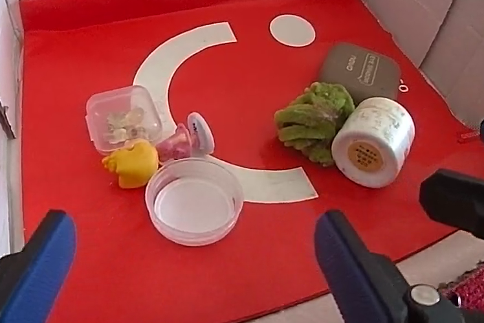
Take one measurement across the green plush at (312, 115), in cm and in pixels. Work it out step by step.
Real size ≈ 3.7 cm
Endpoints: (299, 151), (325, 83)
Size in the image = √((325 - 299)² + (151 - 83)²) = 73 px
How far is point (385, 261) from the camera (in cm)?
8.3
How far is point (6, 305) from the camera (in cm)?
7.0
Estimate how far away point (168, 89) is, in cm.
22.3
